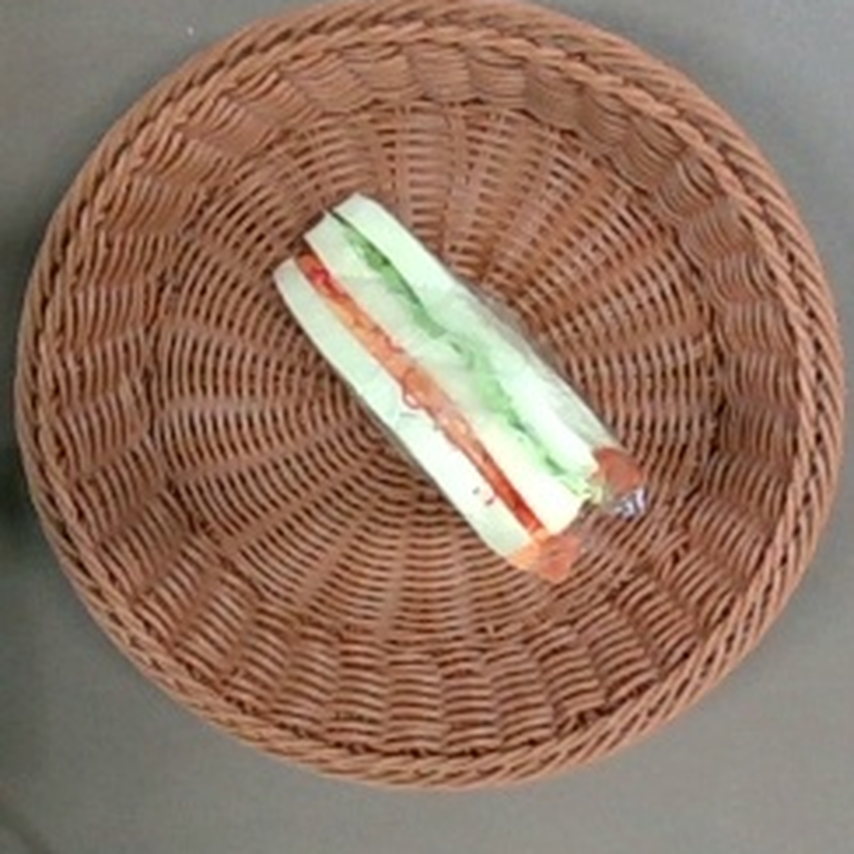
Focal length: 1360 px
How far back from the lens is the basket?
53.9 centimeters

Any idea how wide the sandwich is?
5.3 centimeters

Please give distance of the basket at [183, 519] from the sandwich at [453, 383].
15.5 centimeters

